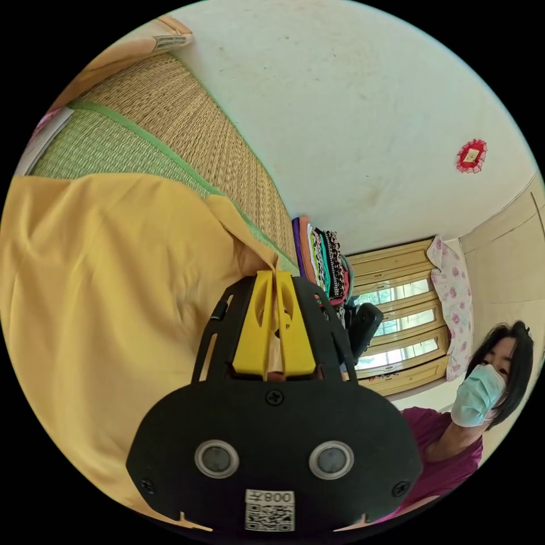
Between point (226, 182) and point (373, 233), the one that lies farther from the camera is point (373, 233).
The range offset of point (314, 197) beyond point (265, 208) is 278 mm.
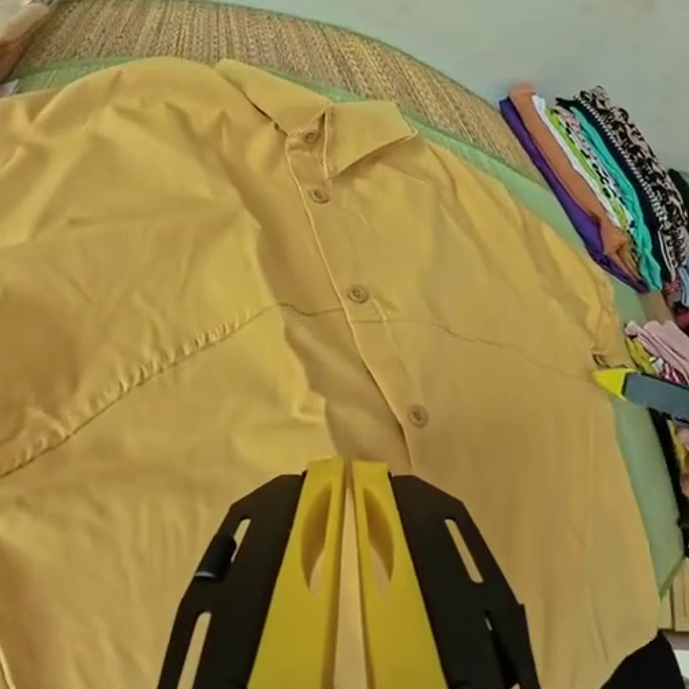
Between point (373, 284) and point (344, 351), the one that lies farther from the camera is point (373, 284).
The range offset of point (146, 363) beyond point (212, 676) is 168 mm.
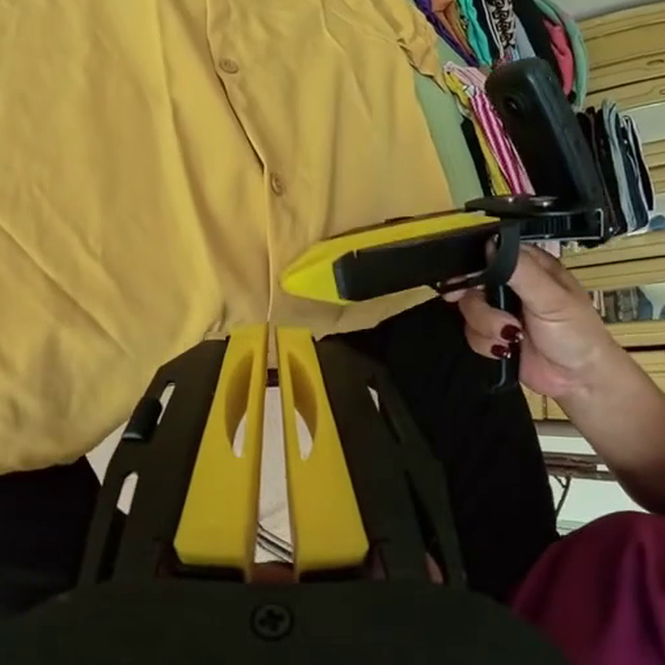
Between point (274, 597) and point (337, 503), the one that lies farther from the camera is point (337, 503).
